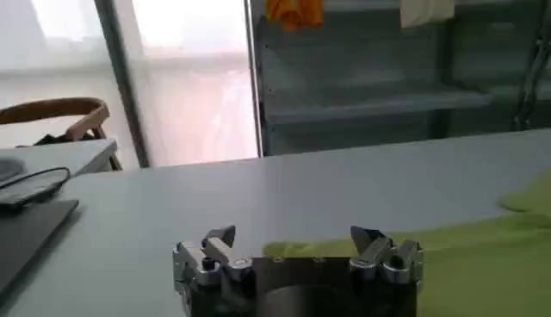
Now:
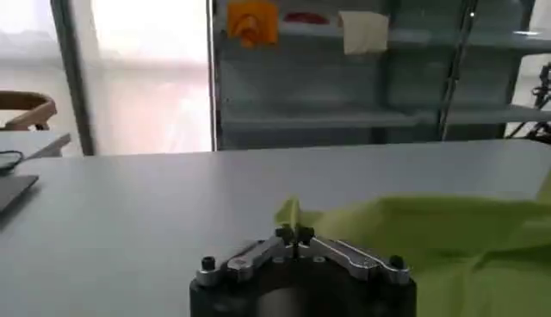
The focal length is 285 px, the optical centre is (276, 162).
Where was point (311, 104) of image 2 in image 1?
[362, 88]
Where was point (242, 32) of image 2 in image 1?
[283, 15]
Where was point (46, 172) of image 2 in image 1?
[89, 193]
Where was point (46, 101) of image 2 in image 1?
[99, 105]
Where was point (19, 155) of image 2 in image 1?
[66, 172]
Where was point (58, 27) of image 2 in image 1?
[104, 28]
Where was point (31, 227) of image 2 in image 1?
[67, 268]
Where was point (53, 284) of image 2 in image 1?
out of view
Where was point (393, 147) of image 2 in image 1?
[478, 141]
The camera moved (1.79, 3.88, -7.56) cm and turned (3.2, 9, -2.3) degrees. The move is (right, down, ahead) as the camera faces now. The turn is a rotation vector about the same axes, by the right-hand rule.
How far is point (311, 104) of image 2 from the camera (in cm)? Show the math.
Match in image 1: (362, 88)
Lens distortion: small
Corrected for the turn = (362, 88) rotated by (-3.2, -9, 2.3) degrees = (317, 109)
Shift in x = 317 - 311 = 6 px, too small to triangulate
Depth by eye ≈ 145.2 cm
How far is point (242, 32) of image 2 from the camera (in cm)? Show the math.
Match in image 1: (283, 15)
Lens distortion: small
Corrected for the turn = (283, 15) rotated by (-3.2, -9, 2.3) degrees = (244, 33)
Shift in x = 244 - 242 = 2 px, too small to triangulate
Depth by eye ≈ 100.1 cm
